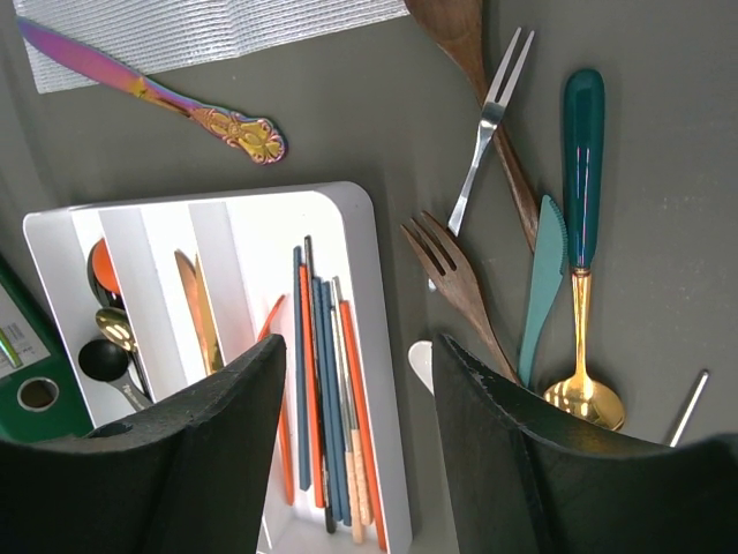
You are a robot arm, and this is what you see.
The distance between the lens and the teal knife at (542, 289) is 0.217 meters.
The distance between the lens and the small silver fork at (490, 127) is 0.201 meters.
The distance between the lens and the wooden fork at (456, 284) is 0.233 meters.
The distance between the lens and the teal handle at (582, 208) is 0.196 meters.
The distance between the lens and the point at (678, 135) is 0.182 meters.
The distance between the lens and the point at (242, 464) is 0.096 meters.
